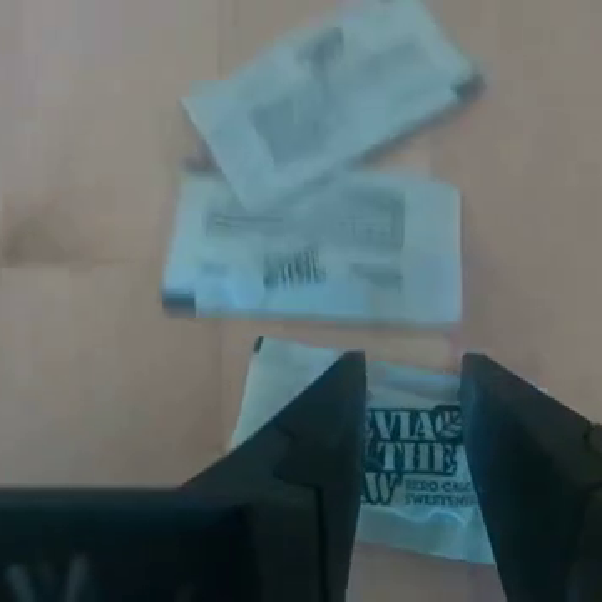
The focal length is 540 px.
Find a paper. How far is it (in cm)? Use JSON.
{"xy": [365, 74], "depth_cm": 12.5}
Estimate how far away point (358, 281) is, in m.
0.115
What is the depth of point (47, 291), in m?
0.113
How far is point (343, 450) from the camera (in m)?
0.069
